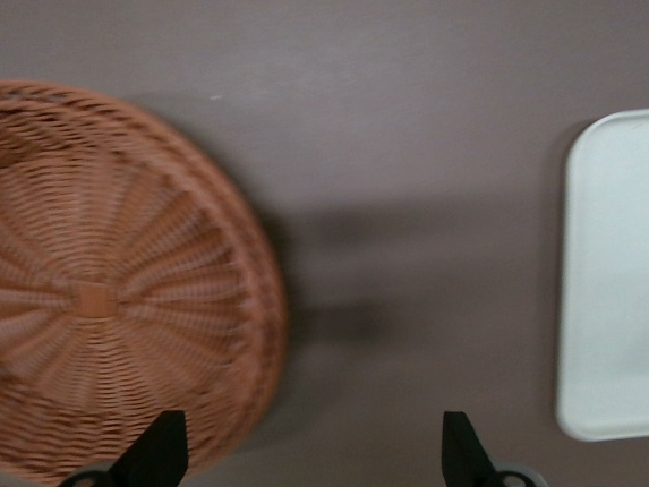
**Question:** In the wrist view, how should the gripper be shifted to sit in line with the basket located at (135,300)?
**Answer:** Left: 0.149 meters, up: 0.007 meters

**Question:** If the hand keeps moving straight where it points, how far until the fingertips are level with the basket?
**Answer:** 0.170 meters

